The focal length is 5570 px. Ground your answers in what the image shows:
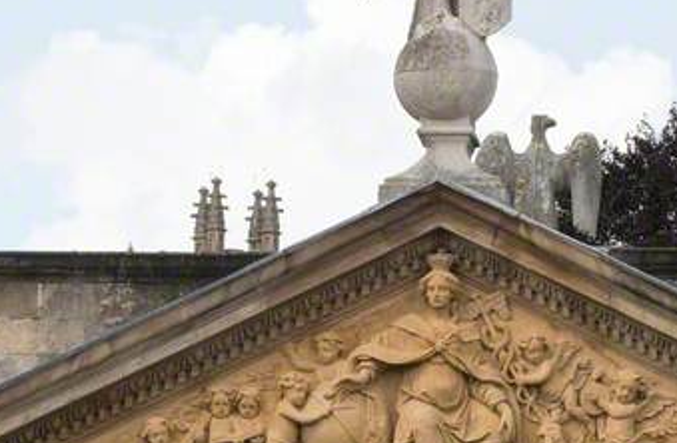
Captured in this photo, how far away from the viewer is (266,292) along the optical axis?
47890 mm

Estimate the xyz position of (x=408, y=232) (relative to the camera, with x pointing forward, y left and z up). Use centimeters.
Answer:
(4778, -60, -9)

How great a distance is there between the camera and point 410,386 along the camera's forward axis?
157 feet

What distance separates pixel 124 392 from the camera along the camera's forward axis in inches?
1897

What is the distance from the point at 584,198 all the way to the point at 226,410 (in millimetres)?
4717

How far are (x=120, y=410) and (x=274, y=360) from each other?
140 centimetres

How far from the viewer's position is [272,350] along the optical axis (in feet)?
158

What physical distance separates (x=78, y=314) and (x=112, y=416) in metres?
2.09

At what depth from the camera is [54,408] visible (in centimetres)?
4803

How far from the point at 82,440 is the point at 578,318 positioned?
4.44 m

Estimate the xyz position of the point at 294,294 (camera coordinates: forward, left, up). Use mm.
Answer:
(47917, 378, -627)

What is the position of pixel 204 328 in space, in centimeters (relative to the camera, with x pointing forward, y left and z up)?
(4792, 115, -92)

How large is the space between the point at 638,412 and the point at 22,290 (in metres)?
6.03

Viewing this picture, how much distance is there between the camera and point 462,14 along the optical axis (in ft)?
161

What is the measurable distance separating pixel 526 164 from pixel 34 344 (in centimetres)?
490

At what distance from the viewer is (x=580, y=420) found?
47.9m

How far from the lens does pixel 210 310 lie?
47.8 m

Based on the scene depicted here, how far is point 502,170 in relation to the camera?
5137cm
